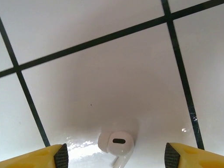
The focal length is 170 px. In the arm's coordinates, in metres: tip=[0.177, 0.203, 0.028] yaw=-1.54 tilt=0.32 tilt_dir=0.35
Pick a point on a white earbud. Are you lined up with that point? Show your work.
White earbud: pixel (117, 147)
Spot straight below the gripper: (118, 138)
Error right in the picture ≈ 0.000 m
Error up in the picture ≈ -0.005 m
Picture right, in the arm's axes = (cos(yaw), sin(yaw)) = (cos(-1.54), sin(-1.54)) = (0.031, -1.000)
Picture up, in the arm's axes = (-sin(yaw), cos(yaw)) = (1.000, 0.031)
Move = error right * picture right + error up * picture up = 0.000 * (0.031, -1.000) + (-0.005) * (1.000, 0.031) = (-0.005, 0.000) m
Goal = tip + move = (0.177, 0.203) + (-0.005, 0.000) = (0.172, 0.203) m
Length of the move = sqrt((-0.005)^2 + 0.000^2) = 0.005 m
Lined up (within 0.02 m)? 0.005 < 0.02, so yes
